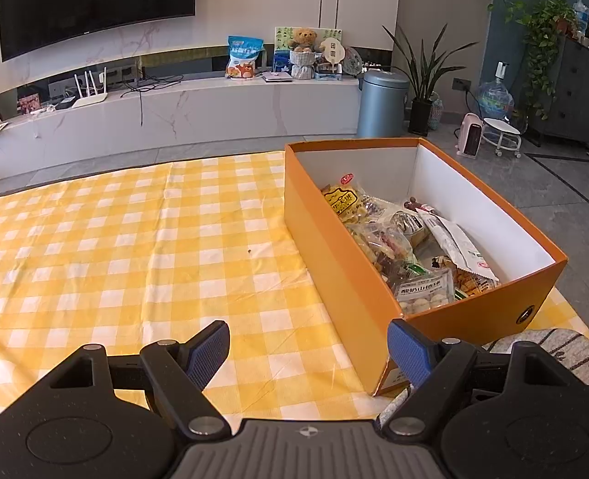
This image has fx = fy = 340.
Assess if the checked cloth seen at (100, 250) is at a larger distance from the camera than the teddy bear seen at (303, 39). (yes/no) no
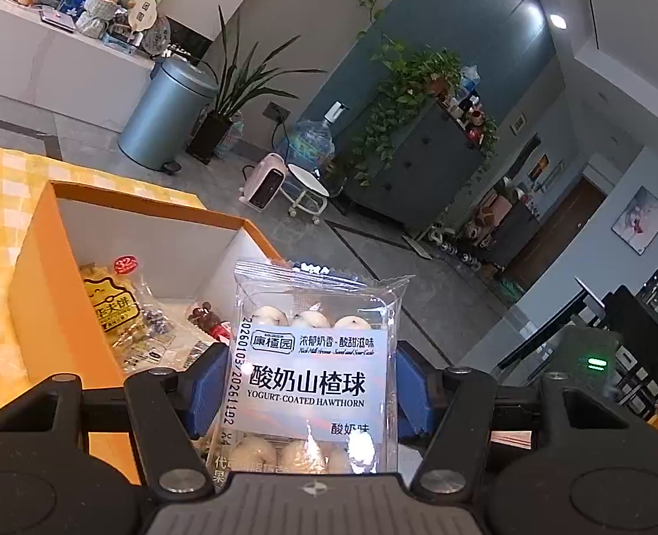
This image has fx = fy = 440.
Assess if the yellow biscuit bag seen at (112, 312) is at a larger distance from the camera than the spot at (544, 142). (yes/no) no
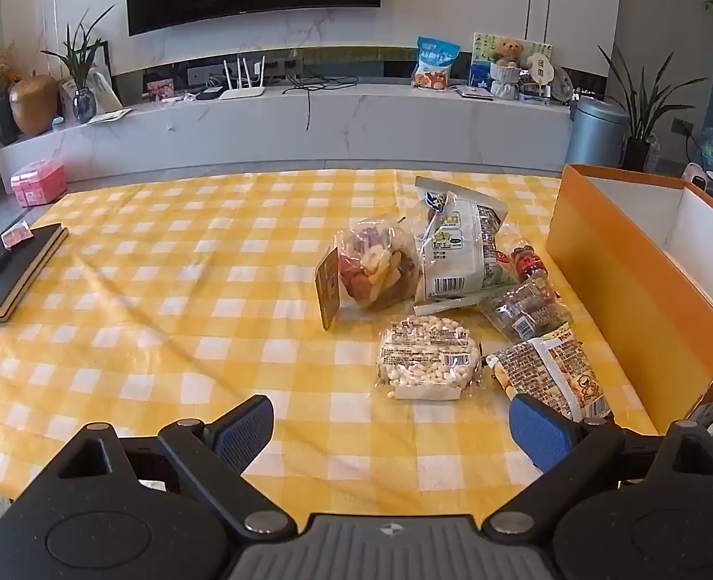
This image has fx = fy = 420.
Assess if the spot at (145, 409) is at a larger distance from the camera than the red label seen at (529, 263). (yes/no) no
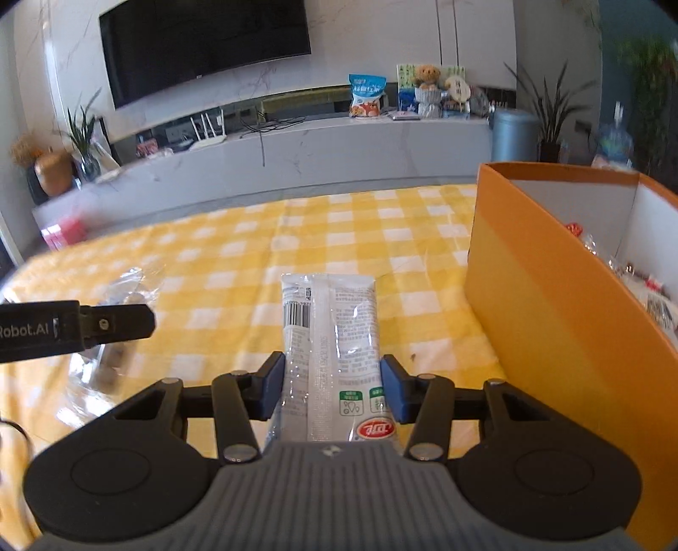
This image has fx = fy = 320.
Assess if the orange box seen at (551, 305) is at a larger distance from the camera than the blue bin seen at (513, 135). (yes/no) no
